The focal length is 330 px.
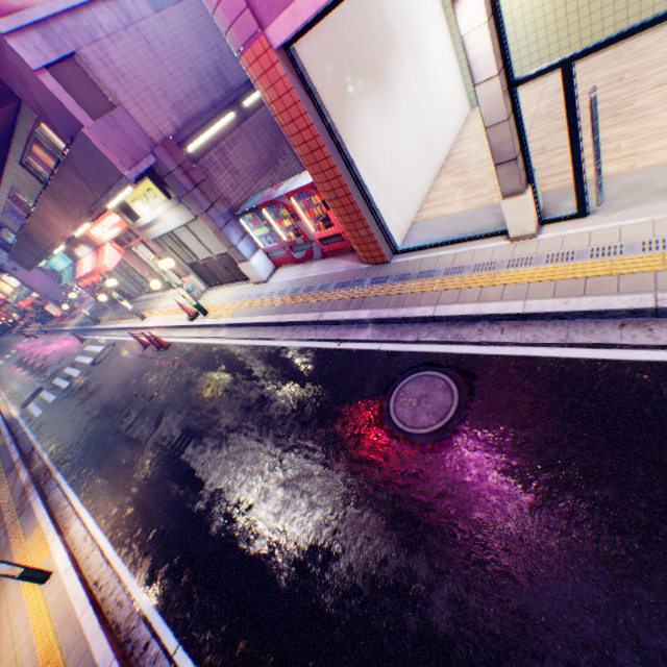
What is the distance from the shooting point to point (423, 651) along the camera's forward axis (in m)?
3.15

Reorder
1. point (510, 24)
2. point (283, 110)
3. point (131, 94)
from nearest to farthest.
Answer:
point (283, 110) < point (131, 94) < point (510, 24)

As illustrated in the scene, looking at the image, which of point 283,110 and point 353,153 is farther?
point 353,153

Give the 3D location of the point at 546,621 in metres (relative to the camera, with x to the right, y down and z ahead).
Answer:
(1.83, 2.48, 2.87)

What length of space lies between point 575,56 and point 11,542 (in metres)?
14.5

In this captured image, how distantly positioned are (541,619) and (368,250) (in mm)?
6407

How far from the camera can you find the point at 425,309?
5910 millimetres

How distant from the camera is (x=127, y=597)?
17.9 ft

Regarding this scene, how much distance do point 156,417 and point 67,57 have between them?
836 centimetres

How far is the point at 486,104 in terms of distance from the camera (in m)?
4.51

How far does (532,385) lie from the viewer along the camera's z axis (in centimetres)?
425

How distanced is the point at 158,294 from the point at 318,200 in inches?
502

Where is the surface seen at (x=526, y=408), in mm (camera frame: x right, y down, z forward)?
(2380, 917, 4105)

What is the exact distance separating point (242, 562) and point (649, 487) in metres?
4.93

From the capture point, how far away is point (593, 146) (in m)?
4.50

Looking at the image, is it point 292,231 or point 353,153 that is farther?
point 292,231

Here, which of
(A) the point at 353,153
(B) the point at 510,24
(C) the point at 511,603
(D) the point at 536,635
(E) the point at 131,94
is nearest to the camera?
(D) the point at 536,635

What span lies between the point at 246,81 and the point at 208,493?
448 inches

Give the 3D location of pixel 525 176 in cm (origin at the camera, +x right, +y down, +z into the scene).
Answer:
(302, -246, 524)

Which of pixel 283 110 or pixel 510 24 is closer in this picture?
pixel 283 110

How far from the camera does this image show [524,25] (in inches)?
353

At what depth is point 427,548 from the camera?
3.68m

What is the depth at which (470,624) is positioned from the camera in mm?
3104
